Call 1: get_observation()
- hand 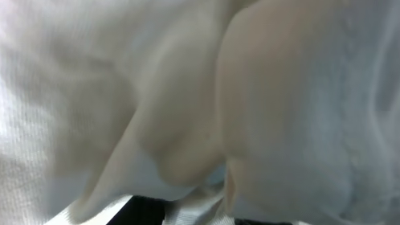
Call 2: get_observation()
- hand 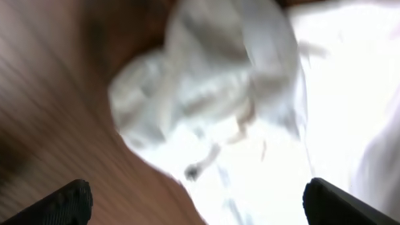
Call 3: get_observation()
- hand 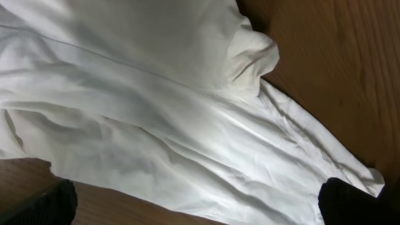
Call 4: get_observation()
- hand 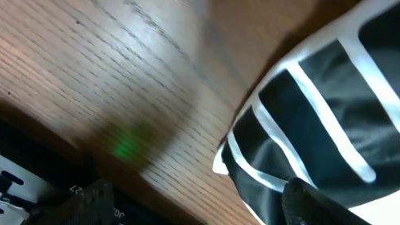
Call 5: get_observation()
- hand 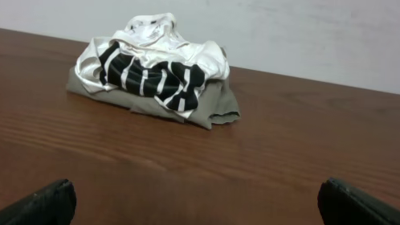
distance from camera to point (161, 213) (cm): 27
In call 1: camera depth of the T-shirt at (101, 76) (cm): 8
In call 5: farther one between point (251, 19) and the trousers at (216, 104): point (251, 19)
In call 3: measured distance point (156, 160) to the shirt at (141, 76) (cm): 9
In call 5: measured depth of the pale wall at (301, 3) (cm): 53
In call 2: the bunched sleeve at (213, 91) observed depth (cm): 17
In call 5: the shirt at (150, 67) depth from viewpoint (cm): 38
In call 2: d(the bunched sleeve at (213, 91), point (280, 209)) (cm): 20
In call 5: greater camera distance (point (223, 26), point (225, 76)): point (223, 26)
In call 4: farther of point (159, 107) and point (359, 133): point (159, 107)
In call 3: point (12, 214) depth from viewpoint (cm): 7
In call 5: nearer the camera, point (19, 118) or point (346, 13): point (19, 118)
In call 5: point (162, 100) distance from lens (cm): 37
